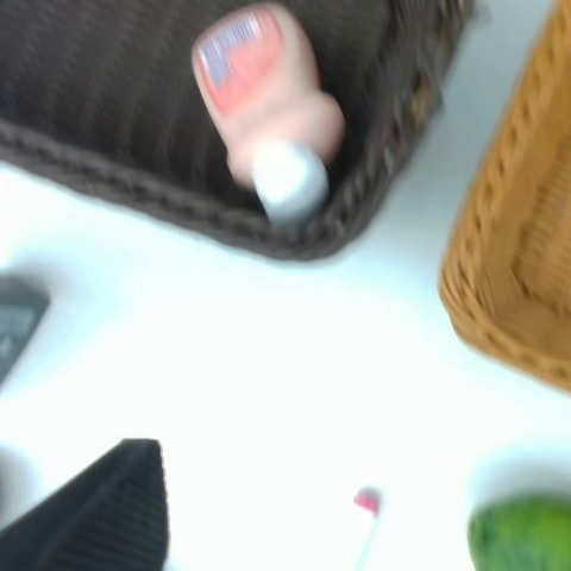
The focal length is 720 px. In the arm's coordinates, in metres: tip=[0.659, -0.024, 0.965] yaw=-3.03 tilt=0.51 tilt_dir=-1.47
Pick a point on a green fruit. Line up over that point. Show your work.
Green fruit: at (535, 532)
Spot straight below the gripper: (387, 405)
Offset right in the picture ≈ 0.059 m
Offset up in the picture ≈ -0.048 m
Picture right, in the arm's axes = (cos(yaw), sin(yaw)) = (cos(-3.03), sin(-3.03)) = (-0.994, -0.111)
Picture up, in the arm's axes = (-sin(yaw), cos(yaw)) = (0.111, -0.994)
Move = offset right · picture right + offset up · picture up = 0.059 · (-0.994, -0.111) + (-0.048) · (0.111, -0.994) = (-0.064, 0.041) m
Goal = tip + move = (0.659, -0.024) + (-0.064, 0.041) = (0.595, 0.017) m
Length of the move = √((-0.064)² + 0.041²) = 0.076 m
Lined up before moving (within 0.02 m)? 0.076 ≥ 0.02, so no
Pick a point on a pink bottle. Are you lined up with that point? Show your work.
Pink bottle: at (255, 66)
Spot straight below the gripper: (387, 405)
Offset right in the picture ≈ -0.055 m
Offset up in the picture ≈ 0.146 m
Picture right, in the arm's axes = (cos(yaw), sin(yaw)) = (cos(-3.03), sin(-3.03)) = (-0.994, -0.111)
Picture up, in the arm's axes = (-sin(yaw), cos(yaw)) = (0.111, -0.994)
Move = offset right · picture right + offset up · picture up = -0.055 · (-0.994, -0.111) + 0.146 · (0.111, -0.994) = (0.071, -0.139) m
Goal = tip + move = (0.659, -0.024) + (0.071, -0.139) = (0.730, -0.163) m
Length of the move = √(0.071² + (-0.139)²) = 0.156 m
Lined up (within 0.02 m)? 0.156 ≥ 0.02, so no
